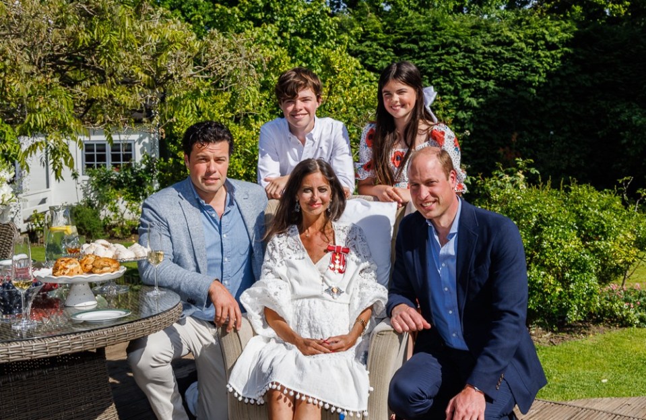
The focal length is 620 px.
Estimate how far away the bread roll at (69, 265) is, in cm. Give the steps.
Edges: (52, 271), (83, 271)
True span ≈ 13.4 cm
Span in pixels = 83 - 52 = 31 px
Depth = focal length * true span / span in pixels = 620 * 13.4 / 31 = 268.0 cm
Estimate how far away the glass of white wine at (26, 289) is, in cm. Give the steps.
Edges: (25, 236), (25, 331)
True span ≈ 38.8 cm
Span in pixels = 331 - 236 = 95 px
Depth = focal length * true span / span in pixels = 620 * 38.8 / 95 = 253.2 cm
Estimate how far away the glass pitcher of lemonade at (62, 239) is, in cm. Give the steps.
Edges: (51, 206), (54, 262)
True span ≈ 28.0 cm
Span in pixels = sqrt((54 - 51)^2 + (262 - 206)^2) = 56 px
Depth = focal length * true span / span in pixels = 620 * 28.0 / 56 = 310.0 cm
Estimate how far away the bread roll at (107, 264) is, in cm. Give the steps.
Edges: (92, 264), (120, 267)
True span ≈ 12.2 cm
Span in pixels = sqrt((120 - 92)^2 + (267 - 264)^2) = 28 px
Depth = focal length * true span / span in pixels = 620 * 12.2 / 28 = 270.1 cm
